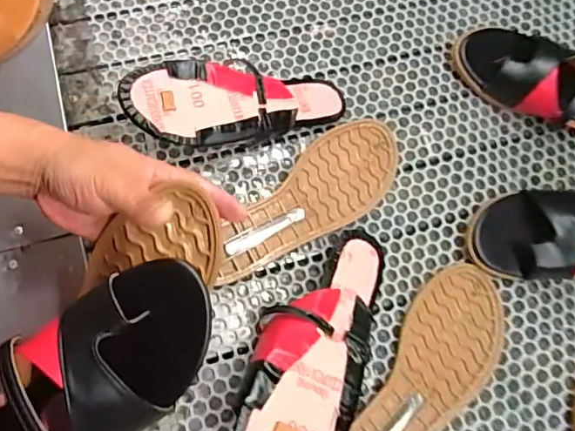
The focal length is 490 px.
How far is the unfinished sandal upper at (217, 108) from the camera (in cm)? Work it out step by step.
Edges: (119, 103), (345, 103)
Physical size ≈ 23.8 cm
Size in the image = 345 − 119 = 226 px
Distance = focal length × physical size / size in the image = 490 × 23.8 / 226 = 51.6 cm
